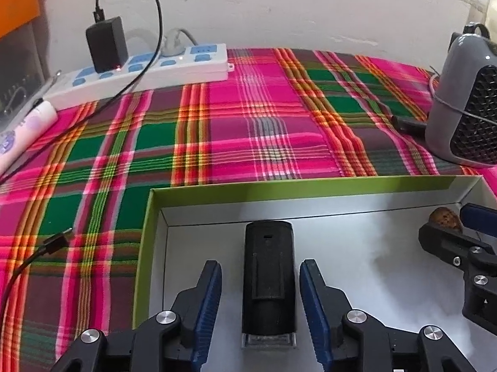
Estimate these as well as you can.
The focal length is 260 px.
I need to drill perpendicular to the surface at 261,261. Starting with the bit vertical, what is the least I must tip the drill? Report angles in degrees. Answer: ~5°
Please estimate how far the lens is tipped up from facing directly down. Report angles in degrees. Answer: ~41°
